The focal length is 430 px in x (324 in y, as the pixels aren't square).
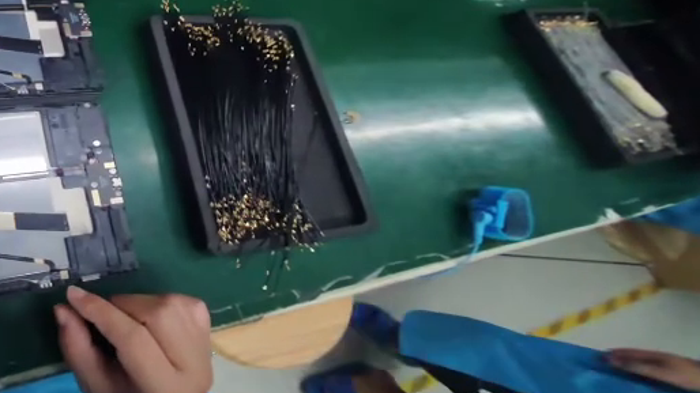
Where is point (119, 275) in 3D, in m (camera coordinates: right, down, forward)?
(-0.120, 0.075, 0.268)

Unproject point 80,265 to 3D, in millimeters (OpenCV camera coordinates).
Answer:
(-138, 66, 247)

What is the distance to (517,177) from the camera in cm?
62.4

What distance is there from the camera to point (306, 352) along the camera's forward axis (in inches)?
31.89

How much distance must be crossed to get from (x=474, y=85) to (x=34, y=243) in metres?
0.547

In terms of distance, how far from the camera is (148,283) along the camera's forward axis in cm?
30.4

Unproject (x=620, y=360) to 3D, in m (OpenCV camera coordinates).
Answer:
(0.371, 0.341, 1.219)

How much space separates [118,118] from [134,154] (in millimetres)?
39

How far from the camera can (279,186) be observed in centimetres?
38.1

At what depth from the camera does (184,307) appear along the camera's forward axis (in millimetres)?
271

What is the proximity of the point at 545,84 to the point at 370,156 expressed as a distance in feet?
1.074

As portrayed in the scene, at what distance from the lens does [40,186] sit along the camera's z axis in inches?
9.10

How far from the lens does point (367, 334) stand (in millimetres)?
1591

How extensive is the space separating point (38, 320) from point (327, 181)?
0.269 meters

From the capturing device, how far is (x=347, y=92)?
1.594ft

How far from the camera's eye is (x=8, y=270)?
0.215 meters
